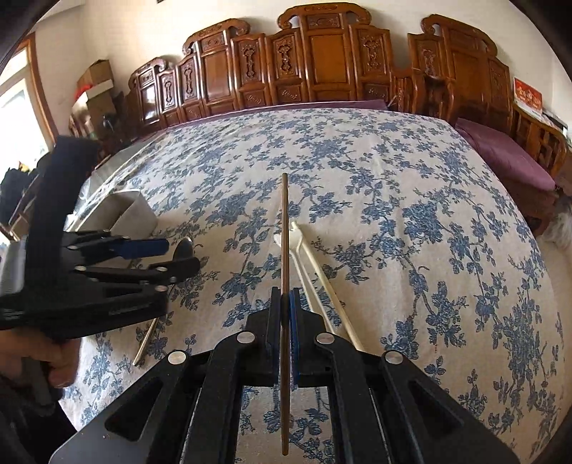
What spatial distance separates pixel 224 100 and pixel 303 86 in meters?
0.516

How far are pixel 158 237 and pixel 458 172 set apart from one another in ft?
1.506

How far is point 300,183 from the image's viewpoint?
284 mm

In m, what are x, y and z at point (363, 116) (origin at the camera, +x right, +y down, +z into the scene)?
(0.196, -0.311, 0.460)

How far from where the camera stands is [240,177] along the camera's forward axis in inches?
12.72

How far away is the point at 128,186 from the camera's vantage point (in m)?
0.418

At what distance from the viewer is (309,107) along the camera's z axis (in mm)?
936

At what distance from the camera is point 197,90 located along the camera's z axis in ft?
3.813

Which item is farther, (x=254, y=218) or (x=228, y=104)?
(x=228, y=104)

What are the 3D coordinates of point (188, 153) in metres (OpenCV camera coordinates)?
(-0.226, -0.206, 0.454)

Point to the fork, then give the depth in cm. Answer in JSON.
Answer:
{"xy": [301, 271], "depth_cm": 18.7}

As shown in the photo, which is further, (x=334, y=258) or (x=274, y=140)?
(x=274, y=140)

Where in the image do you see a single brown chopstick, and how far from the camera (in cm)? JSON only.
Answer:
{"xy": [284, 228], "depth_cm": 15.7}

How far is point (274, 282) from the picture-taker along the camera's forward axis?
18.8 cm

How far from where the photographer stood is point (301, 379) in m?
0.066

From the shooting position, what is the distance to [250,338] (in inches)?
3.05

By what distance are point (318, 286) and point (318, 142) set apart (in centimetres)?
29.2

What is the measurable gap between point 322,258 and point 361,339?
0.082m

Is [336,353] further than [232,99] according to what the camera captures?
No
